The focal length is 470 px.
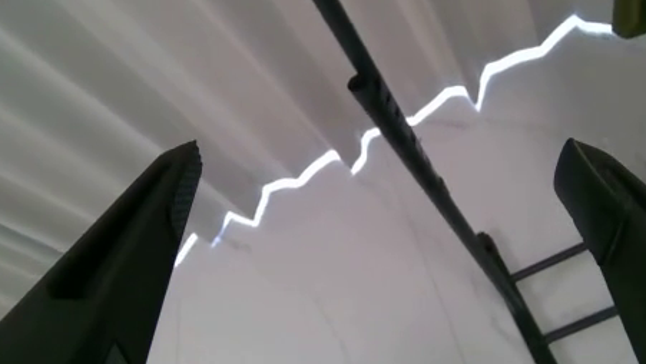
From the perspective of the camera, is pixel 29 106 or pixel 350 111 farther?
pixel 350 111

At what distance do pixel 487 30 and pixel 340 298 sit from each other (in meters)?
0.847

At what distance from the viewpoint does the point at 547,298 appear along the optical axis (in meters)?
0.973

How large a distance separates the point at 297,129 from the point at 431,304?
0.634 m

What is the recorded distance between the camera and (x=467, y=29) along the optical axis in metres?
1.257

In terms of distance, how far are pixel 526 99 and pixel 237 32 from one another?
807mm

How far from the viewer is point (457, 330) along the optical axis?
1.035 m

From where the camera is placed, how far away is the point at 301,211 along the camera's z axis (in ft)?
4.876

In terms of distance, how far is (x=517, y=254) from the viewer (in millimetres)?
1056

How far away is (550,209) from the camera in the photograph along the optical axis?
107.2 cm

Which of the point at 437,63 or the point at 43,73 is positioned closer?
the point at 43,73

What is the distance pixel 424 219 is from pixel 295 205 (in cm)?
45.3

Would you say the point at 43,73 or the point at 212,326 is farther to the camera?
the point at 212,326

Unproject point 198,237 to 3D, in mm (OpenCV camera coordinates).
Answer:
(-422, 188, 1607)

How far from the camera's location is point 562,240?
3.346ft

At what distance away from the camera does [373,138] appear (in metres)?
1.484

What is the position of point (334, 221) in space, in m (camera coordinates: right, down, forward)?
(0.037, 0.117, 1.393)

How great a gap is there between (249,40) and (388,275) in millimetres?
694

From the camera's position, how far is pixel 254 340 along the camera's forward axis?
4.293 feet

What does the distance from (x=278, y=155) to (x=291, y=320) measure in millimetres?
503

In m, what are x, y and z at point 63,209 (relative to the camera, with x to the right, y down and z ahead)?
(-0.754, 0.081, 1.378)
